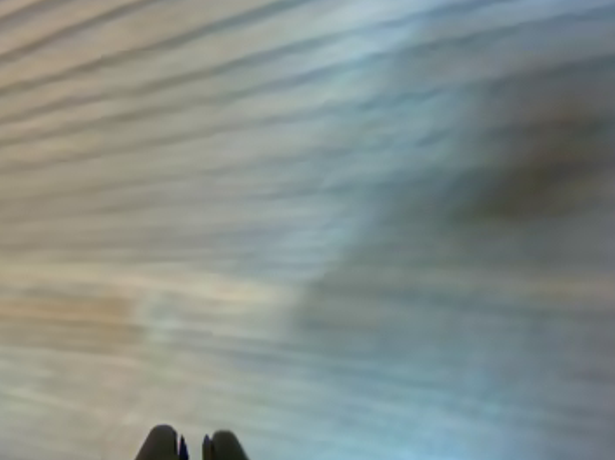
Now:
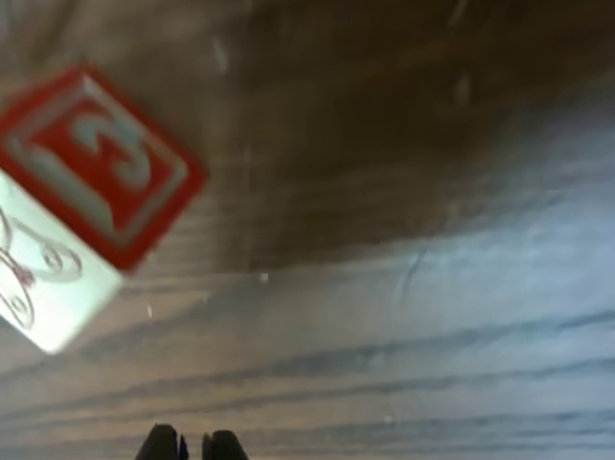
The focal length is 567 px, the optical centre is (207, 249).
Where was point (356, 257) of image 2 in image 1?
out of view
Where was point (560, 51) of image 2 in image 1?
out of view
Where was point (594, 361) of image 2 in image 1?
out of view
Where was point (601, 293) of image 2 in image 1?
out of view
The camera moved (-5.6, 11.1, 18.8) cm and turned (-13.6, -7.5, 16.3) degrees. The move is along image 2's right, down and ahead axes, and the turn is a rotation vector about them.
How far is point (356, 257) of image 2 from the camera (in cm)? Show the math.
In image 1: out of view, so can't triangulate
Depth by eye ≈ 9.6 cm
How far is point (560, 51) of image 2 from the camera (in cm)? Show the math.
In image 1: out of view, so can't triangulate
Depth by eye ≈ 6.7 cm
